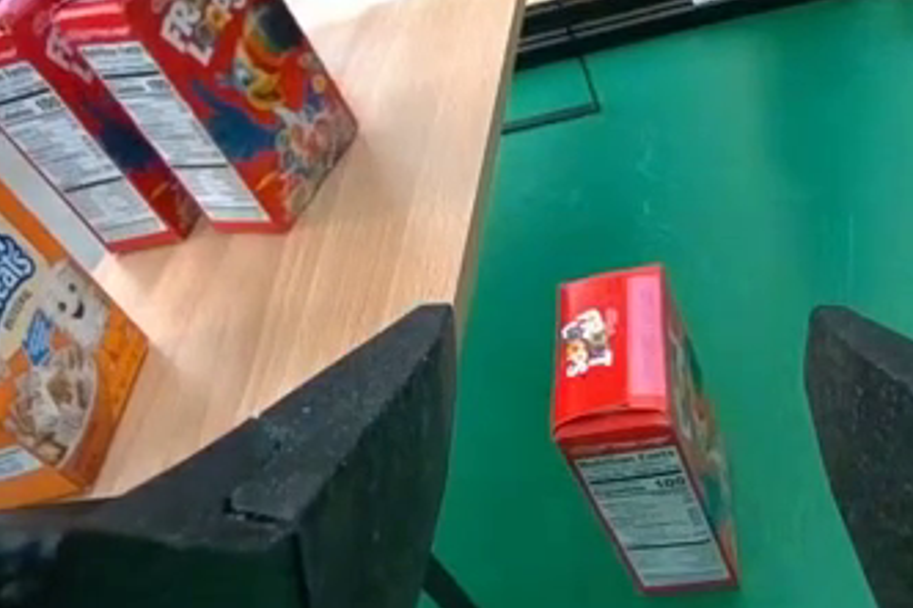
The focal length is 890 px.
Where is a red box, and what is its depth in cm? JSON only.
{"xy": [633, 425], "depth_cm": 29.4}
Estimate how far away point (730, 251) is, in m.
0.499
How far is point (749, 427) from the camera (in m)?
0.414
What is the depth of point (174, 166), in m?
0.381
